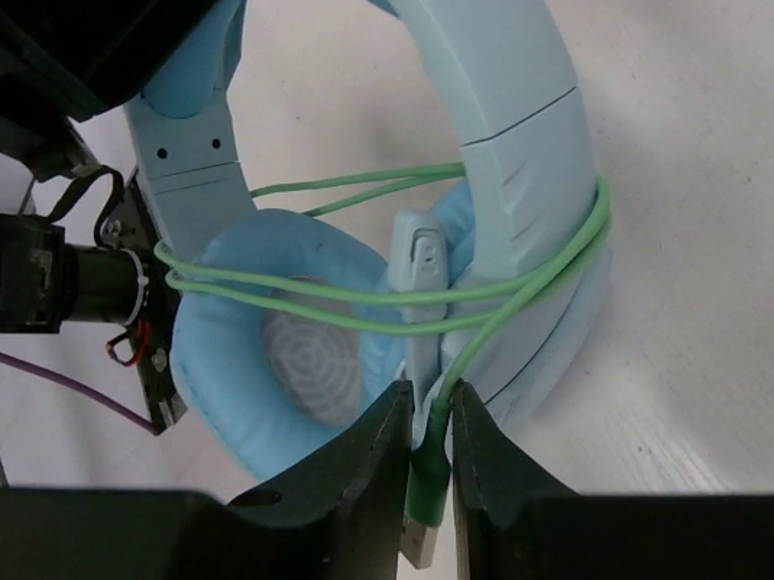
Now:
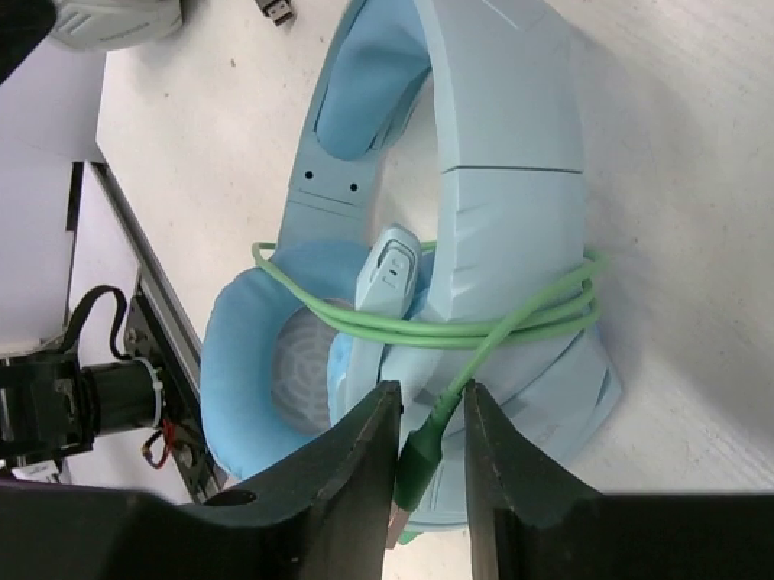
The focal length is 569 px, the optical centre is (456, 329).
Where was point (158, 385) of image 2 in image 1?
[143, 280]
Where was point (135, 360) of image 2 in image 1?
[119, 251]
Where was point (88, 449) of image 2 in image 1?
[55, 331]
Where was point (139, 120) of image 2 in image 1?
hidden
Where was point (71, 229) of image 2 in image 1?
hidden
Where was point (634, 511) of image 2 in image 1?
on the gripper
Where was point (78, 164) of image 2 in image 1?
hidden
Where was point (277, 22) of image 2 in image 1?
out of view
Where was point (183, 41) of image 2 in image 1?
out of view
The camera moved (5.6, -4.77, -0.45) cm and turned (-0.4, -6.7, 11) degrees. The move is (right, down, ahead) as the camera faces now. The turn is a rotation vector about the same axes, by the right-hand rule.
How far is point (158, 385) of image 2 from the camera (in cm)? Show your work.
Match in image 1: (143, 280)
Lens distortion: small
Corrected for the turn = (143, 280) rotated by (0.4, 6.7, -11) degrees = (221, 330)
Disparity in x = 221 - 158 = 63 px
Pixels from centre = 221 - 456 = -235 px
Depth = (focal length * move right - pixels from centre * move ahead) / disparity = (569 * 5.6 - (-235) * (-0.45)) / 63 = (3186.4 - 105.75) / 63 = 3080.65 / 63 = 48.9 cm
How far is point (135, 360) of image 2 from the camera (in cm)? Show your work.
Match in image 1: (119, 251)
Lens distortion: small
Corrected for the turn = (119, 251) rotated by (0.4, 6.7, -11) degrees = (195, 308)
Disparity in x = 195 - 135 = 60 px
Pixels from centre = 195 - 456 = -261 px
Depth = (focal length * move right - pixels from centre * move ahead) / disparity = (569 * 5.6 - (-261) * (-0.45)) / 60 = (3186.4 - 117.45) / 60 = 3068.95 / 60 = 51.1 cm
